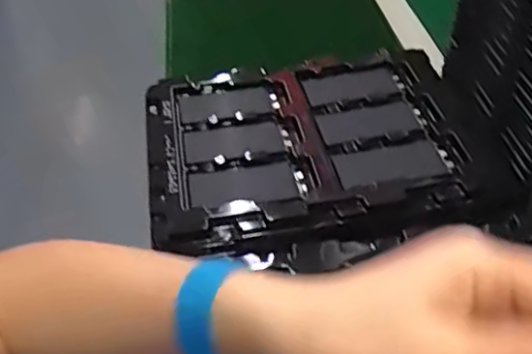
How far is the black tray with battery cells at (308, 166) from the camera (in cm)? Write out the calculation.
Opposite edges: (150, 225), (515, 177)
Actual size ~ 31.6 cm
Size in pixels = sqrt((515 - 150)**2 + (225 - 177)**2) = 368 px
Focal length ~ 650 px
Distance = focal length * actual size / size in pixels = 650 * 31.6 / 368 = 55.8 cm
